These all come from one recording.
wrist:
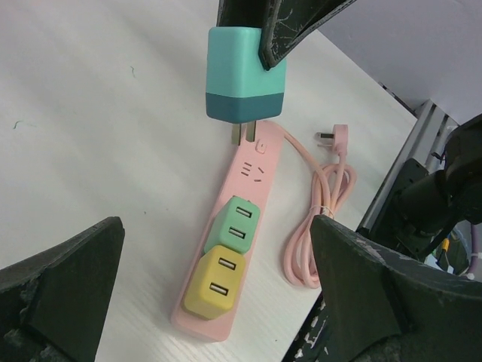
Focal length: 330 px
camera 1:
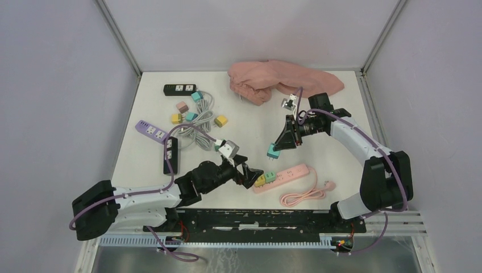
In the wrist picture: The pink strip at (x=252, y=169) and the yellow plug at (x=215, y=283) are 5.7 inches apart.
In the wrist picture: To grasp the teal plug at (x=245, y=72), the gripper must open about 1.6 inches.
